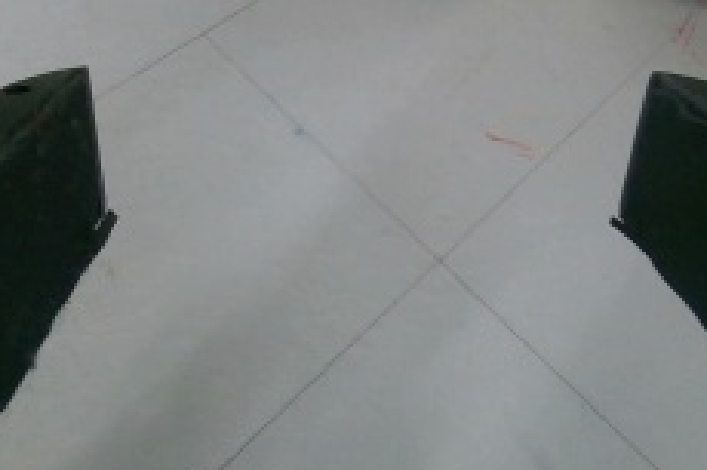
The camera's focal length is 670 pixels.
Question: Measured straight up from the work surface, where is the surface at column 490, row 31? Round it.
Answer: 0 cm

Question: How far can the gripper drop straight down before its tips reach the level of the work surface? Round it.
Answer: 6 cm

